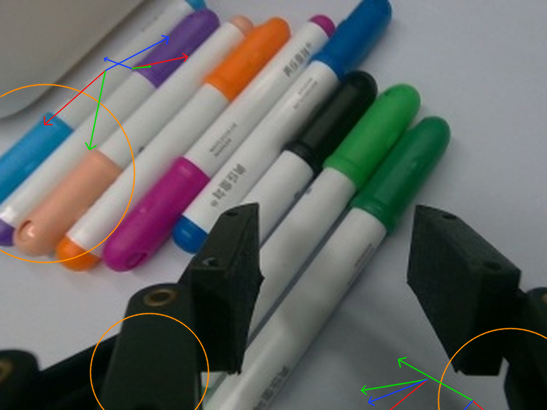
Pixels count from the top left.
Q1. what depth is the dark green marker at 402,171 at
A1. Approx. 5.0 inches

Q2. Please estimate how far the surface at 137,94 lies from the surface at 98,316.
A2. Approx. 3.7 inches

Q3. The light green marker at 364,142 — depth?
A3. Approx. 5.2 inches

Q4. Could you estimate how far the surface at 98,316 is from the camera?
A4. Approx. 5.6 inches

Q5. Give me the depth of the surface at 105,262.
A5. Approx. 5.4 inches

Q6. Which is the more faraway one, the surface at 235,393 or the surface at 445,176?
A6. The surface at 445,176

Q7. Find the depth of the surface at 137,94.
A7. Approx. 6.5 inches

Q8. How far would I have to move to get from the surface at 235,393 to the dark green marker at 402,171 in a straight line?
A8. Approx. 3.5 inches

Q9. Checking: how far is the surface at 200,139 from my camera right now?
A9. Approx. 5.9 inches

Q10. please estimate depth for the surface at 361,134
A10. Approx. 5.3 inches

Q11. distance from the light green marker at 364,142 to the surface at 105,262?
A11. Approx. 4.0 inches

